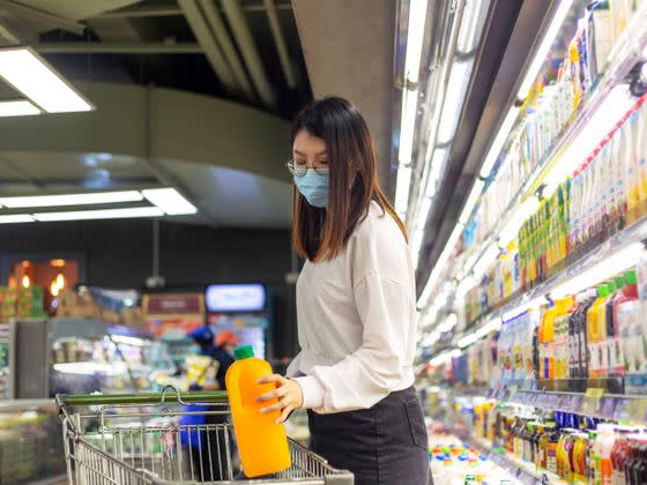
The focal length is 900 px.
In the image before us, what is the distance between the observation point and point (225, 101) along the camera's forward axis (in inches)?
395

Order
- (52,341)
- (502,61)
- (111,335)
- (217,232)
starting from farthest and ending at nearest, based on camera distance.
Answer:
1. (217,232)
2. (111,335)
3. (52,341)
4. (502,61)

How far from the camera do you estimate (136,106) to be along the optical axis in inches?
377

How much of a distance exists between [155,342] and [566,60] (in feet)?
28.6

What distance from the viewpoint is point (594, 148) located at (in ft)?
8.73

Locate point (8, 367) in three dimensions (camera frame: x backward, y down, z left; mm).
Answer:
(-6801, 943, 2368)

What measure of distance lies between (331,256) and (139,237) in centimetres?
1252

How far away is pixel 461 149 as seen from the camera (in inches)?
184

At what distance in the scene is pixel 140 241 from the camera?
46.2 feet

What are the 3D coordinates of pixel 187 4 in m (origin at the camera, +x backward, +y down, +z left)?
(-7.28, -1.92, 1.09)

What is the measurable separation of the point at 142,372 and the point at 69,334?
3.18 meters

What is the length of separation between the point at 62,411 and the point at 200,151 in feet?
25.8

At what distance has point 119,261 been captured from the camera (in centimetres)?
1404

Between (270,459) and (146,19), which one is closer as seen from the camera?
(270,459)

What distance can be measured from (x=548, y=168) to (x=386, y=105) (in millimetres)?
2604

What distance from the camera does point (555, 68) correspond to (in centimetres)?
338

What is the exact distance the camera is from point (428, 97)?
369cm

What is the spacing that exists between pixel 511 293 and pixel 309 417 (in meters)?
2.04

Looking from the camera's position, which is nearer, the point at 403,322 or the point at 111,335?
the point at 403,322

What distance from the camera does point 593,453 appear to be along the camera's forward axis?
2588 millimetres

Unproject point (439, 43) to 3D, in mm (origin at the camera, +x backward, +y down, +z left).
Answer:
(-3098, -684, -399)

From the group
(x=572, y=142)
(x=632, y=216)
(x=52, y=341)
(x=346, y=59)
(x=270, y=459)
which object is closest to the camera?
(x=270, y=459)

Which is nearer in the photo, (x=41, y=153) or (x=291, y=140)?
(x=291, y=140)
